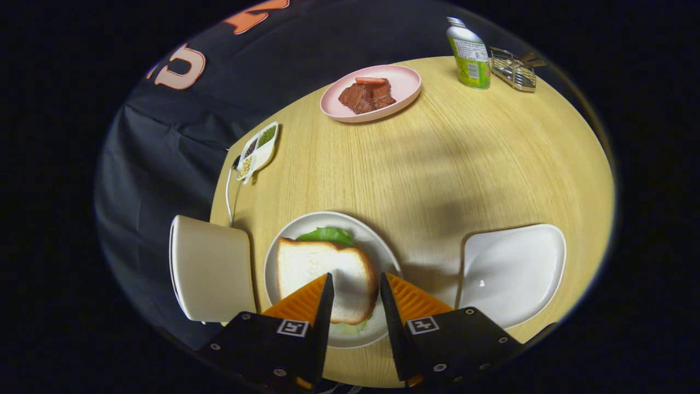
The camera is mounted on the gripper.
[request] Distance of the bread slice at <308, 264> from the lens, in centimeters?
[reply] In camera coordinates, the bread slice at <308, 264> has a depth of 18.1 centimeters.
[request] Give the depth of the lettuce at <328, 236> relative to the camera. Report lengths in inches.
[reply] From the viewpoint of this photo, the lettuce at <328, 236> is 8.0 inches away.
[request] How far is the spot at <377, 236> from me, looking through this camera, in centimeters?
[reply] The camera sees the spot at <377, 236> at a depth of 16.7 centimeters.
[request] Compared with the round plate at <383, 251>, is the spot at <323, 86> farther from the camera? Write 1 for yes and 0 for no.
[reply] 1
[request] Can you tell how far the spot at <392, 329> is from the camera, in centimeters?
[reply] The z-distance from the camera to the spot at <392, 329> is 7.6 centimeters.
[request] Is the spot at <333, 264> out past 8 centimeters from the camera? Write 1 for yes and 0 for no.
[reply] 1
